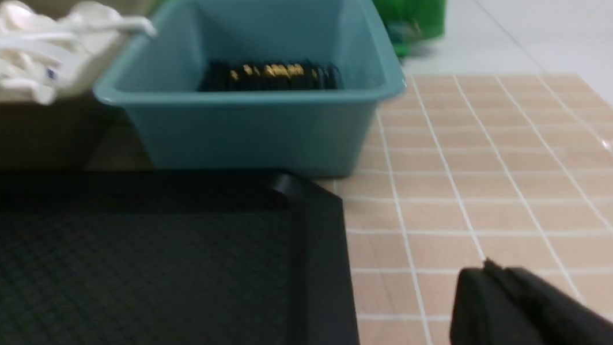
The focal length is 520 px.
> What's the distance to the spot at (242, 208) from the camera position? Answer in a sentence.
From the viewpoint of this photo, the spot at (242, 208) is 40.6 centimeters away.
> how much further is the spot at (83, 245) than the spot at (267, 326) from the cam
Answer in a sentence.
The spot at (83, 245) is more remote from the camera than the spot at (267, 326) by 6.2 centimeters.
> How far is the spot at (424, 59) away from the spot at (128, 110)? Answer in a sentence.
Measured point to point, the spot at (424, 59) and the spot at (128, 110) are 42.2 centimeters apart.
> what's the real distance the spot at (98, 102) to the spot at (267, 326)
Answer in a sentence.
A string stretched from the spot at (98, 102) to the spot at (267, 326) would measure 25.7 centimeters.
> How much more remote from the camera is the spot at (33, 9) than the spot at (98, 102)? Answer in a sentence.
In this image, the spot at (33, 9) is behind the spot at (98, 102) by roughly 17.6 centimeters.
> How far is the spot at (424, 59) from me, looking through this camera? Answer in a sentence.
The spot at (424, 59) appears at a camera distance of 67.9 centimeters.
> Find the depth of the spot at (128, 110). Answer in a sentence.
The spot at (128, 110) is at a depth of 38.3 centimeters.
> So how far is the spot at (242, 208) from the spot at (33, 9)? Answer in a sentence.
Measured in 3D, the distance from the spot at (242, 208) to the spot at (33, 9) is 41.5 centimeters.
